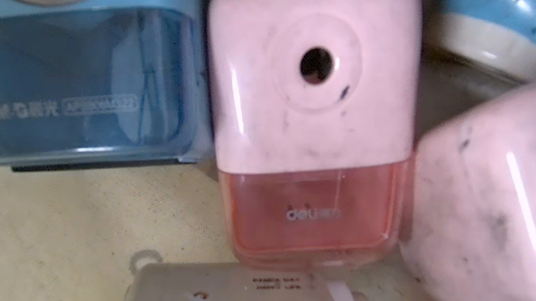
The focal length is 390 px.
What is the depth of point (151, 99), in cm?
8.6
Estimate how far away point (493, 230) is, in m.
0.086
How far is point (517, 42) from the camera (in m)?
0.092
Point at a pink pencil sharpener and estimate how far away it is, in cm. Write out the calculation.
Position in the image: (313, 31)
Endpoints: (214, 117), (414, 113)
Span in pixels = √((414 - 214)² + (117 - 113)²) = 200 px
True span ≈ 4.9 cm
Depth = focal length × true span / span in pixels = 390 × 4.9 / 200 = 9.6 cm
